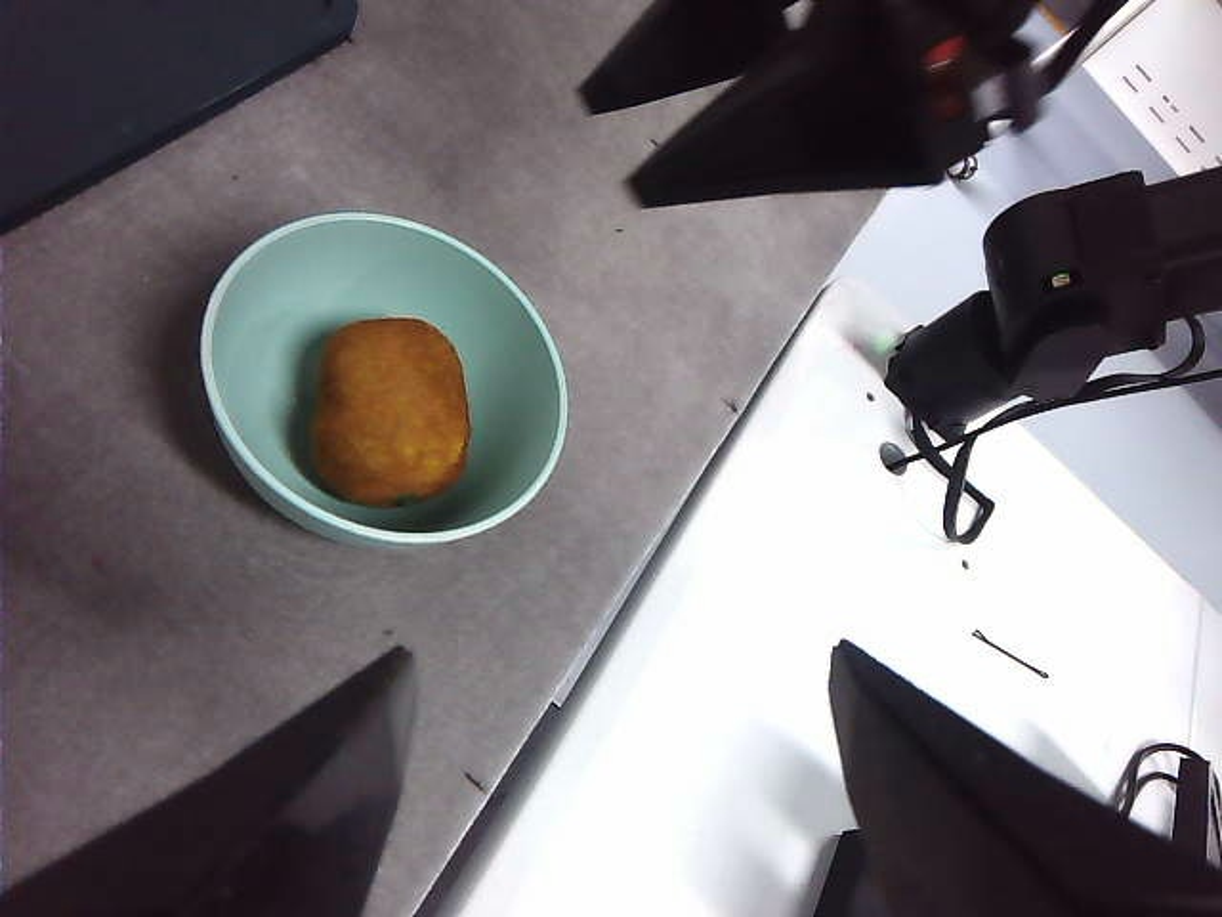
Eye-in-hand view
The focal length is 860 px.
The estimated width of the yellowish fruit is 5.2 centimetres.
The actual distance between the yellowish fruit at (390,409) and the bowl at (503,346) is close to 5.6 centimetres.
